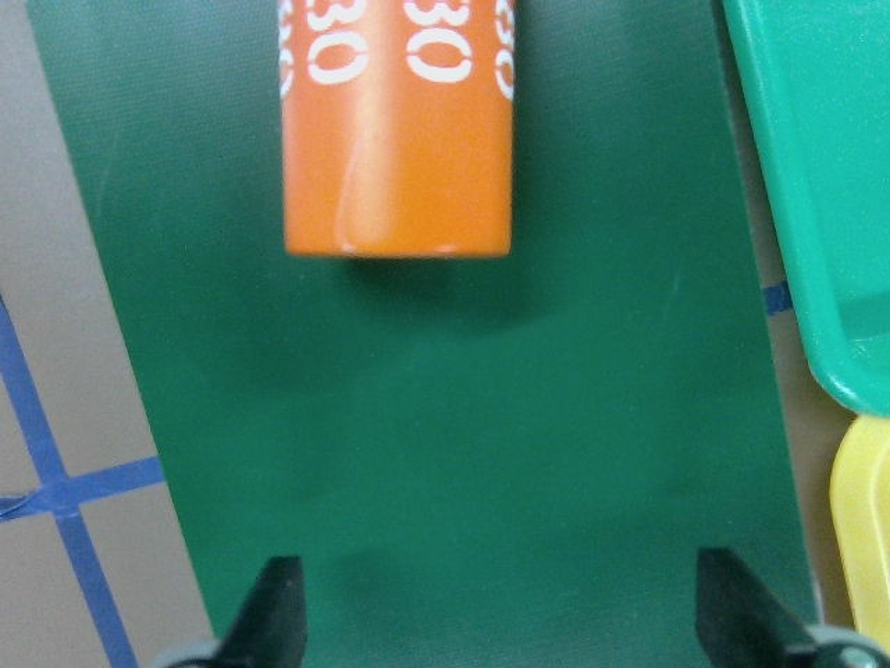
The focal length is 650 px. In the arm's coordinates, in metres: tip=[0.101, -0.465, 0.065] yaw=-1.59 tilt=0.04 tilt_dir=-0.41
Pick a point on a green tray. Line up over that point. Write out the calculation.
Green tray: at (814, 63)
Going straight down, the gripper lands at: (495, 567)
Error right in the image ≈ 0.110 m
Error up in the image ≈ 0.139 m
Image right, in the arm's axes = (cos(yaw), sin(yaw)) = (cos(-1.59), sin(-1.59)) = (-0.019, -1.000)
Image up, in the arm's axes = (-sin(yaw), cos(yaw)) = (1.000, -0.019)
Move = error right × image right + error up × image up = 0.110 × (-0.019, -1.000) + 0.139 × (1.000, -0.019) = (0.137, -0.113) m
Target = tip + move = (0.101, -0.465) + (0.137, -0.113) = (0.238, -0.578) m
Distance to move = √(0.137² + (-0.113)²) = 0.178 m
Lined up already (within 0.02 m)? 0.178 ≥ 0.02, so no
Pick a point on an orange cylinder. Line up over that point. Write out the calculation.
Orange cylinder: at (397, 89)
Going straight down, the gripper lands at: (495, 567)
Error right in the image ≈ -0.019 m
Error up in the image ≈ 0.104 m
Image right, in the arm's axes = (cos(yaw), sin(yaw)) = (cos(-1.59), sin(-1.59)) = (-0.019, -1.000)
Image up, in the arm's axes = (-sin(yaw), cos(yaw)) = (1.000, -0.019)
Move = error right × image right + error up × image up = -0.019 × (-0.019, -1.000) + 0.104 × (1.000, -0.019) = (0.104, 0.017) m
Target = tip + move = (0.101, -0.465) + (0.104, 0.017) = (0.205, -0.448) m
Distance to move = √(0.104² + 0.017²) = 0.105 m
Lined up already (within 0.02 m)? 0.105 ≥ 0.02, so no
